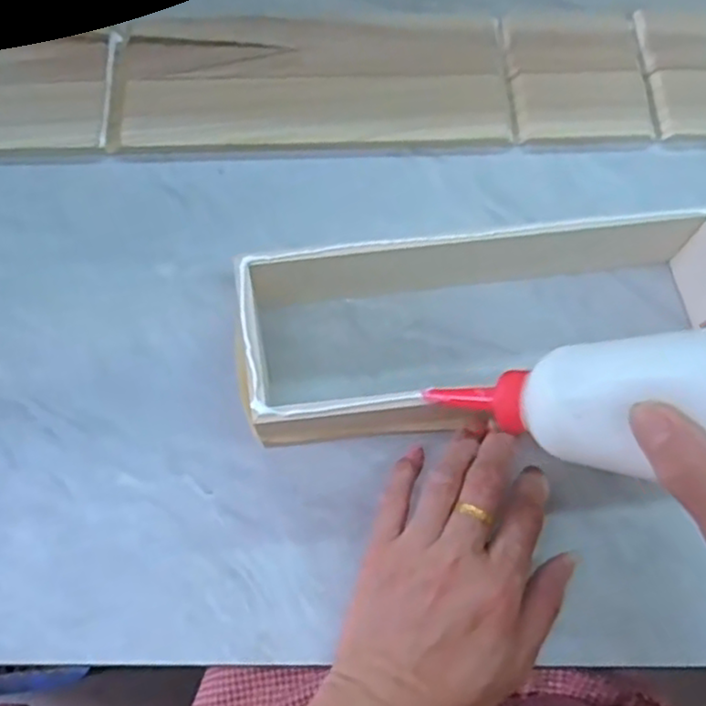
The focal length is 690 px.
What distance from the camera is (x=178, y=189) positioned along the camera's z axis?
46.8 centimetres

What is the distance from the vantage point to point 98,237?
1.496 feet

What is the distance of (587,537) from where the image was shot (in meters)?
0.393

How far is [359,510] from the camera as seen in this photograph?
1.288 ft

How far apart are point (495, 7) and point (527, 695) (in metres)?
0.484

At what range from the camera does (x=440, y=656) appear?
0.325 metres

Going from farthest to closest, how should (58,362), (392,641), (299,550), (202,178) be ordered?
1. (202,178)
2. (58,362)
3. (299,550)
4. (392,641)

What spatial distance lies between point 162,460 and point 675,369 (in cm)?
27.8

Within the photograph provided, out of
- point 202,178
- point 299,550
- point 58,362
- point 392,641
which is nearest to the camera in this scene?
point 392,641

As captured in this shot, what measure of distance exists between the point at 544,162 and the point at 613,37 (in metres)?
0.124

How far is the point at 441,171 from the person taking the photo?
476mm

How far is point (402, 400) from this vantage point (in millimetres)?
361

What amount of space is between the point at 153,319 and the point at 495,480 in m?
0.232

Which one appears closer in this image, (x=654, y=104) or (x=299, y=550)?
(x=299, y=550)

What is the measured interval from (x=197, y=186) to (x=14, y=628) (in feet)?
0.945

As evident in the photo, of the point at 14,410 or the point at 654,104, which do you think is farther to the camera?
the point at 654,104

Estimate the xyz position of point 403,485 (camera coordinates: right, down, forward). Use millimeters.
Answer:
(27, 71, 372)

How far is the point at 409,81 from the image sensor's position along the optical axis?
502mm

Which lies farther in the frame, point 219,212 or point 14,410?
point 219,212

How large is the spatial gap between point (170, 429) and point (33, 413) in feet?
0.276

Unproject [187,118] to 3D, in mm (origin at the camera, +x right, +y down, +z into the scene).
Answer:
(-116, -165, 487)

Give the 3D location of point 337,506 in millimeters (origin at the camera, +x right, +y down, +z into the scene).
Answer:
(-9, 88, 396)

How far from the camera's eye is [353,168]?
47.7 centimetres
